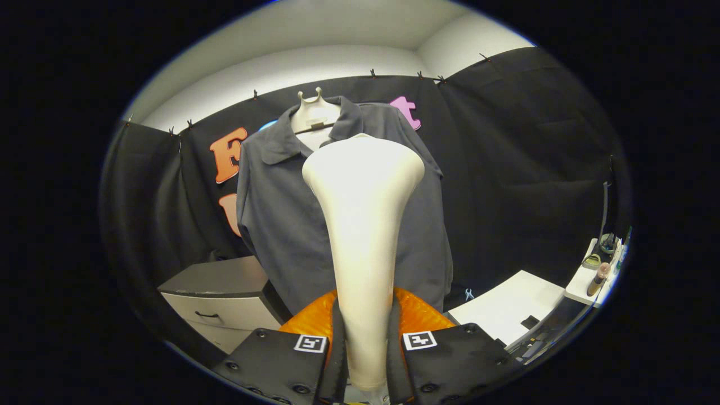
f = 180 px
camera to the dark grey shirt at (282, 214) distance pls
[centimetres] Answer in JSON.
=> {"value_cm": 35.9}
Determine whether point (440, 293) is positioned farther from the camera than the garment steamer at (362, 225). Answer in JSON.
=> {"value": true}
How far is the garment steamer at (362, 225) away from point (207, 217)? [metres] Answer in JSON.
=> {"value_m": 1.349}
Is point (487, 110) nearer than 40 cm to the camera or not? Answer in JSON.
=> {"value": false}
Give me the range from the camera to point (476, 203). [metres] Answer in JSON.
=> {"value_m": 1.130}
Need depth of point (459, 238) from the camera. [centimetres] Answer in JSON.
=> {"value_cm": 113.9}
